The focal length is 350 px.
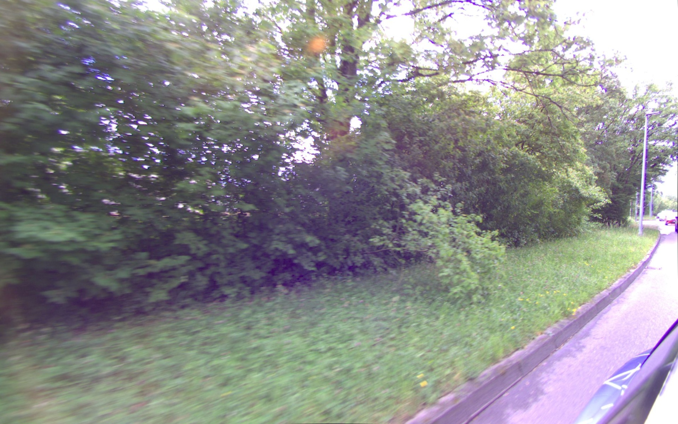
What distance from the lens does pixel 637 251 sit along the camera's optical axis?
394 inches

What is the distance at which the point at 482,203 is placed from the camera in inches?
407

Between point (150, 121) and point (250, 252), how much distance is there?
2.22 metres

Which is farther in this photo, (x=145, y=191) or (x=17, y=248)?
(x=145, y=191)

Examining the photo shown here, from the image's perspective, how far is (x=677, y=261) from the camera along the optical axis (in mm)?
10328

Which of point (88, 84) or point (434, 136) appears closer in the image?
point (88, 84)

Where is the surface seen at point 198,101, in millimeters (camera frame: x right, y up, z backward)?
(-1150, 868, -2959)

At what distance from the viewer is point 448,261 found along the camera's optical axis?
7612mm

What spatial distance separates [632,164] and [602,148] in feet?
13.9

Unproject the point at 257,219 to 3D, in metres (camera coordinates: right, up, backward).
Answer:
(-1.12, -0.16, -5.15)

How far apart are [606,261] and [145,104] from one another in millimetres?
9638

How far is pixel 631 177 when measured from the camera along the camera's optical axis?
26.3 metres

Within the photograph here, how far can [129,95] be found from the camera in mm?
3597

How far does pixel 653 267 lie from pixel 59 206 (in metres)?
12.7

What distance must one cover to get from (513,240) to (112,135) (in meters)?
10.2

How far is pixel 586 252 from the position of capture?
8.93 metres

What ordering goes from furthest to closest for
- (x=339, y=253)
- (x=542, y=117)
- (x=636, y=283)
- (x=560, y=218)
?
1. (x=560, y=218)
2. (x=542, y=117)
3. (x=636, y=283)
4. (x=339, y=253)

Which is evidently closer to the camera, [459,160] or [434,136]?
[434,136]

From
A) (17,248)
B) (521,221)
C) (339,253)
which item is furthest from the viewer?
(521,221)

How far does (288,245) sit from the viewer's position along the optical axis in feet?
16.4

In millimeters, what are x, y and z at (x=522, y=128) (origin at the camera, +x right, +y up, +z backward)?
(5447, 2198, -10138)

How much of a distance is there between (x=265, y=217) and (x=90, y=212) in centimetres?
225

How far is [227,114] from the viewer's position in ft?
11.3
